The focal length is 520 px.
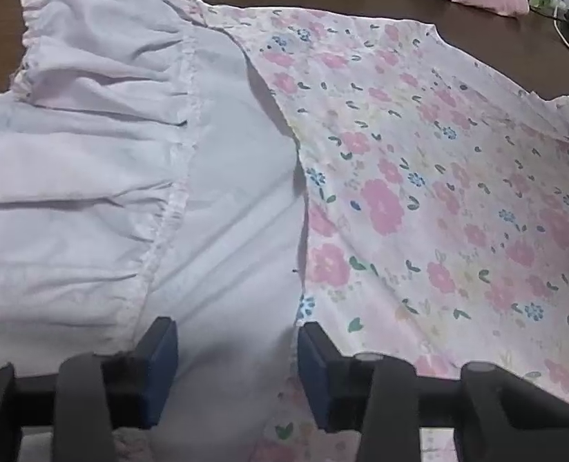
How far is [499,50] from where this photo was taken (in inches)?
17.66

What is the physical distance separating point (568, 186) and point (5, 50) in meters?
0.37

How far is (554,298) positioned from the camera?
0.732 ft

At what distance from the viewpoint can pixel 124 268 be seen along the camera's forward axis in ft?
0.58

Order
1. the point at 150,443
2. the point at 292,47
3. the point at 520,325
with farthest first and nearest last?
the point at 292,47, the point at 520,325, the point at 150,443

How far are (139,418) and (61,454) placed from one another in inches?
1.20

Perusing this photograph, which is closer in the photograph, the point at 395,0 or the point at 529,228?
the point at 529,228

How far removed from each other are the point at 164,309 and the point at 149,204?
0.151 ft

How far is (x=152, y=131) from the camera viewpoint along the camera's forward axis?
22.2 cm

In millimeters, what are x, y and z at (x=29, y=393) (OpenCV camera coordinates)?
(-46, 30, 83)

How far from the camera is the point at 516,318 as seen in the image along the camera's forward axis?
0.21m

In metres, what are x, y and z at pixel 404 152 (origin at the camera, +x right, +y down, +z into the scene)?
(0.064, -0.041, 0.267)

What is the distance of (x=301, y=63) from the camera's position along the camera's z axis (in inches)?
11.88

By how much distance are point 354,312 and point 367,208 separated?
62 millimetres

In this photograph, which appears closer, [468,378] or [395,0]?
[468,378]

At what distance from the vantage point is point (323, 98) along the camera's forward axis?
0.919 feet

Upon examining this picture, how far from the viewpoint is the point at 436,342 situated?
18.4cm

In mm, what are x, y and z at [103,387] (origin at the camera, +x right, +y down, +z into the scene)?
(-32, 28, 85)

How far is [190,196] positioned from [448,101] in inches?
7.96

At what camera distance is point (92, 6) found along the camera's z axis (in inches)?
9.58

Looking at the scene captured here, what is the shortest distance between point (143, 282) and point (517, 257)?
0.575 ft

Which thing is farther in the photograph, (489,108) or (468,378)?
(489,108)

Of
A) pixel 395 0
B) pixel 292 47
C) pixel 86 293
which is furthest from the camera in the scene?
pixel 395 0
